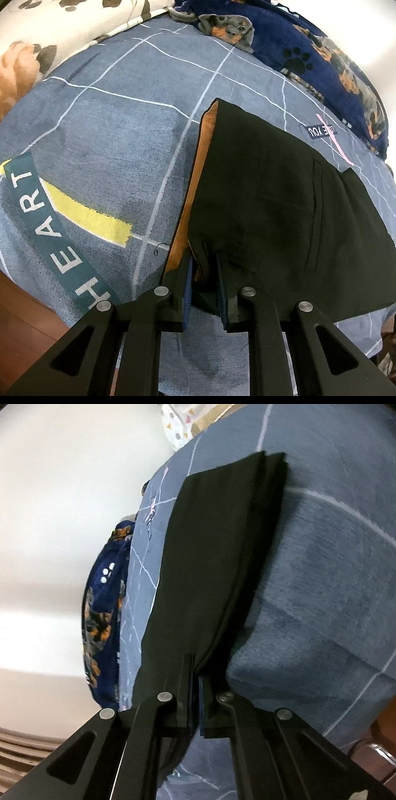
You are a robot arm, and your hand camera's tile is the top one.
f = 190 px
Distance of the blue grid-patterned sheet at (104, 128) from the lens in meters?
0.143

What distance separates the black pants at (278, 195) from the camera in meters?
0.136

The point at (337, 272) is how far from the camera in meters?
0.146

